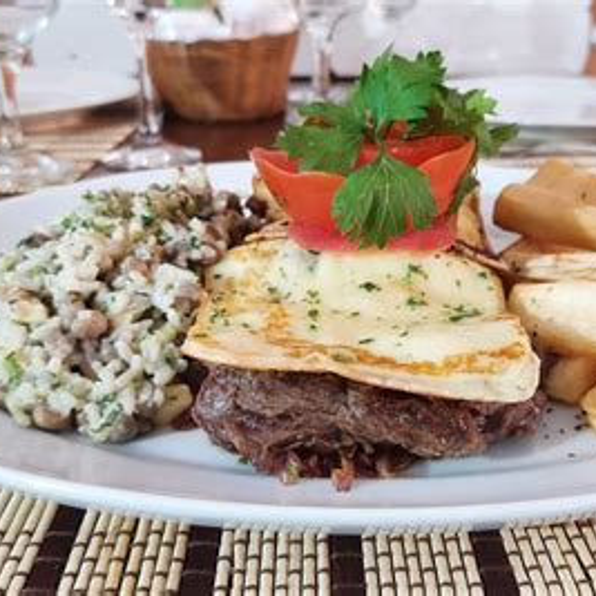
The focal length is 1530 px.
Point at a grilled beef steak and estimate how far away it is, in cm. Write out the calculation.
Pixel: (344, 425)
Opposite edges: (193, 411), (532, 429)
Span in the image = √((532 − 193)² + (429 − 411)²) = 339 px
Real span ≈ 11.0 cm
Distance = focal length × real span ÷ span in the image = 1530 × 11.0 ÷ 339 = 49.6 cm
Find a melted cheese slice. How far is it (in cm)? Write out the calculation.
Pixel: (367, 322)
Opposite edges: (206, 300), (527, 344)
Span in the image = √((527 − 206)² + (344 − 300)²) = 324 px
Real span ≈ 11.1 cm
Distance = focal length × real span ÷ span in the image = 1530 × 11.1 ÷ 324 = 52.4 cm
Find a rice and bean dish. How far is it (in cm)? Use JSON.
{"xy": [94, 309], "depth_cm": 56.0}
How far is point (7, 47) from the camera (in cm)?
82.2
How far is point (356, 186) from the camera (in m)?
0.535
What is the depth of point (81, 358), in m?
0.548
